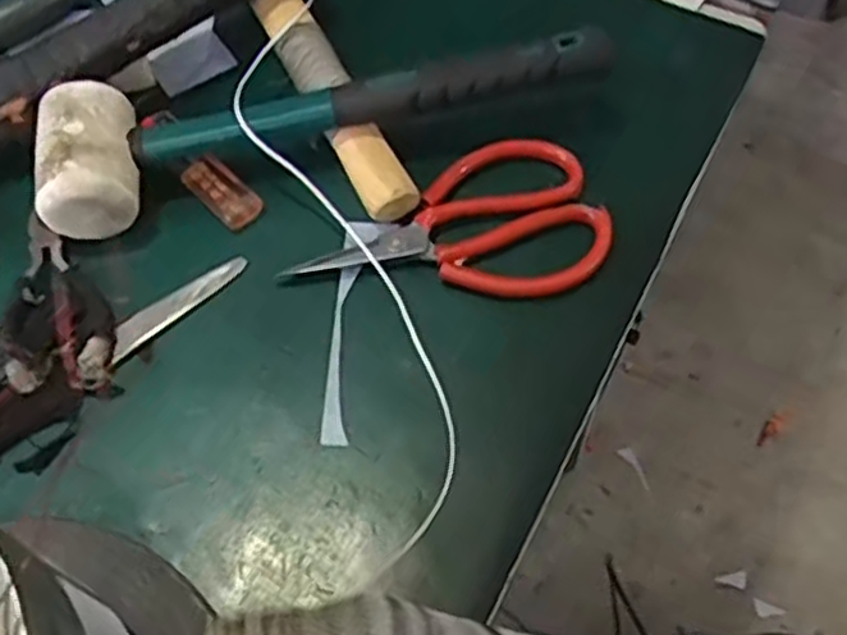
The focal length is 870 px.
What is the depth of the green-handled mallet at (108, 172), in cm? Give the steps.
Edges: (35, 126), (610, 65)
Real size ≈ 29.9 cm
Size in the image = √((610 - 35)² + (126 - 65)²) = 578 px
Distance from the camera = focal length × real size / size in the image = 870 × 29.9 / 578 = 45.0 cm
